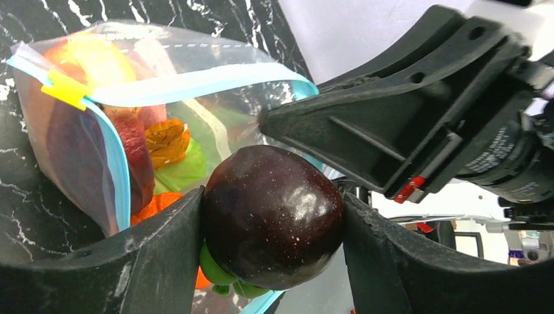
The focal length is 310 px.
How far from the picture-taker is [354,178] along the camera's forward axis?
0.18m

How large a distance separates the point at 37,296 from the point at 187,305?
7.6 centimetres

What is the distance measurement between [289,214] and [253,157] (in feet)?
0.09

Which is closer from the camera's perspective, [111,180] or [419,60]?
[111,180]

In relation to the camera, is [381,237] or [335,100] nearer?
[381,237]

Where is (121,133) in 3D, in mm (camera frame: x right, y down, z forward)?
(-67, -10, 132)

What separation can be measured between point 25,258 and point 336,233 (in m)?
0.29

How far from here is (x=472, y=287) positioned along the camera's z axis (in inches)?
1.86

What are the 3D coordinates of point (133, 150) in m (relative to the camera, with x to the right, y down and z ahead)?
(-0.065, -0.003, 0.139)

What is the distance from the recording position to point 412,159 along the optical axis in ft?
0.55

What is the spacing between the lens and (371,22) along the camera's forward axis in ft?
2.07

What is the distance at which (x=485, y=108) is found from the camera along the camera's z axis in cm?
15.6

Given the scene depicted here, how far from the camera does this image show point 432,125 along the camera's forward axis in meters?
0.16

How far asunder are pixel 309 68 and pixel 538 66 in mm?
599

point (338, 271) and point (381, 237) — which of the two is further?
point (338, 271)

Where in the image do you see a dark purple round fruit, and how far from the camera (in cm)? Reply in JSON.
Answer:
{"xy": [272, 214], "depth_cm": 11.3}

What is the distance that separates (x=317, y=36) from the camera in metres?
0.70

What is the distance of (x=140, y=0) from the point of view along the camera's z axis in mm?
394
